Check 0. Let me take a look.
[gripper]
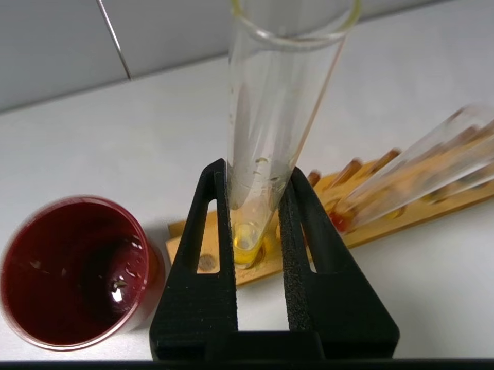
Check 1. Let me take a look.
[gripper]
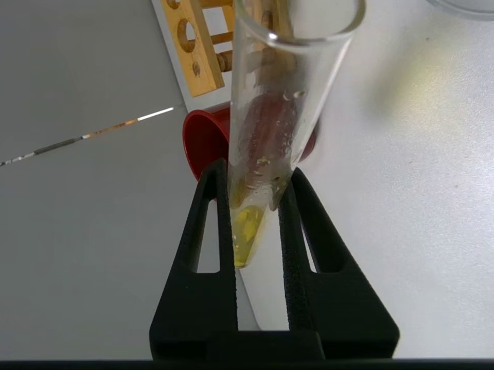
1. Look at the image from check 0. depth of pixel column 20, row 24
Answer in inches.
It's about 9.5 in away.
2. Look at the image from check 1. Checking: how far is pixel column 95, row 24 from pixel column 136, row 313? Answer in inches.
Best guess: 14.8 in.
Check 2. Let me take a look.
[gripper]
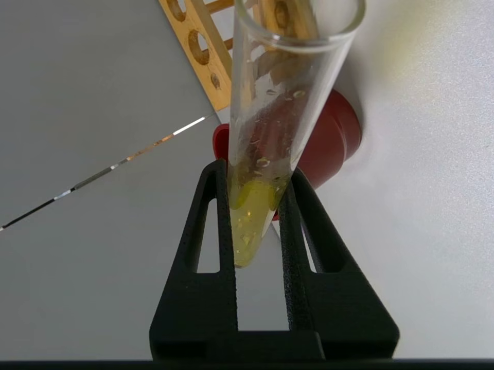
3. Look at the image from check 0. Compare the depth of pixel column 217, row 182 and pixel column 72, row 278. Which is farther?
I think pixel column 72, row 278.
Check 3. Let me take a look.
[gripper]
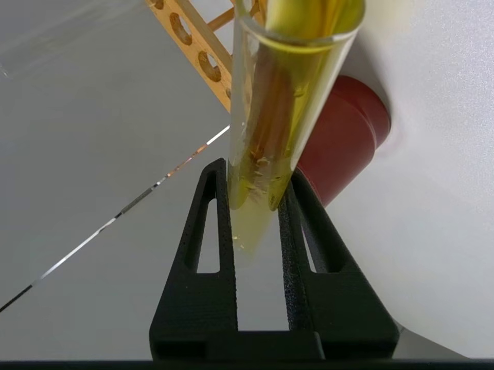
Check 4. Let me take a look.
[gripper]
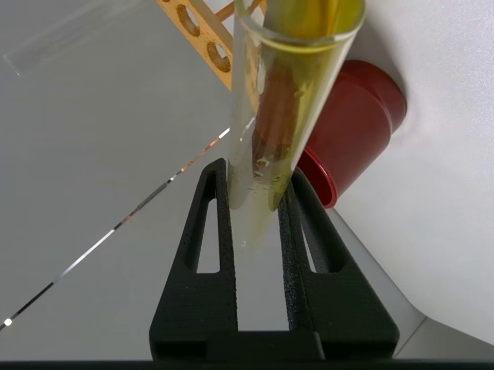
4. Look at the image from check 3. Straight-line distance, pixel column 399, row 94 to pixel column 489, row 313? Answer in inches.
My estimate is 9.5 in.
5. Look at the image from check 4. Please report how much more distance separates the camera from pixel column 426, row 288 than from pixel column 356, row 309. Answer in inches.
14.7 in more distance.
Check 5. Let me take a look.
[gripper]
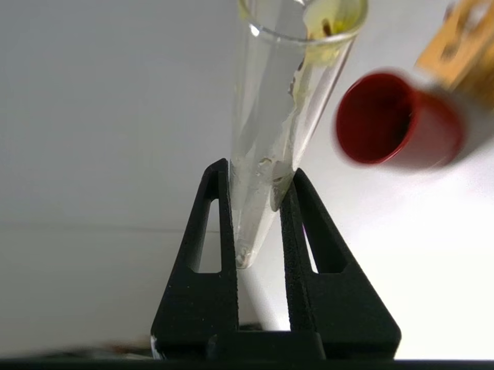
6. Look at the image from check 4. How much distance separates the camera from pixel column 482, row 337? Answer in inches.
16.8 in or so.
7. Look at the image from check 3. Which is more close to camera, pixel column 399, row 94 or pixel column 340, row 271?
Pixel column 340, row 271 is the nearer one.
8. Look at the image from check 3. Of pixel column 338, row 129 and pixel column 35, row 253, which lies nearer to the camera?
Pixel column 338, row 129 is nearer.
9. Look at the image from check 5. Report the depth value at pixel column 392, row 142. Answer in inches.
Somewhere near 13.8 in.
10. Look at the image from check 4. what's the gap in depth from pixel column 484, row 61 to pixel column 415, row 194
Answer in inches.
Pixel column 415, row 194 sits 5.2 in further back.
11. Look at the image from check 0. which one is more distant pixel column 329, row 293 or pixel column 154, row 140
Pixel column 154, row 140 is farther.
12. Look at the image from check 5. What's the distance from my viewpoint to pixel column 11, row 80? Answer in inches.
13.5 in, roughly.
